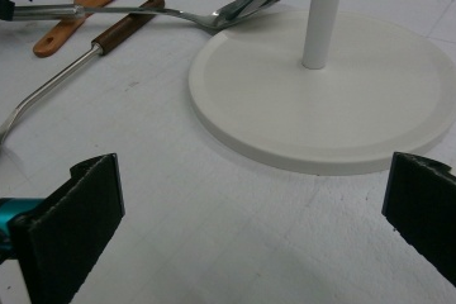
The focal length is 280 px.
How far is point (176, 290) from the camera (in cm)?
13.0
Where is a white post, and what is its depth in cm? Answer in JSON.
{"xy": [322, 14], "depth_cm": 19.0}
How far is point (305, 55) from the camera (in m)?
0.218
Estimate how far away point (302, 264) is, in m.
0.133
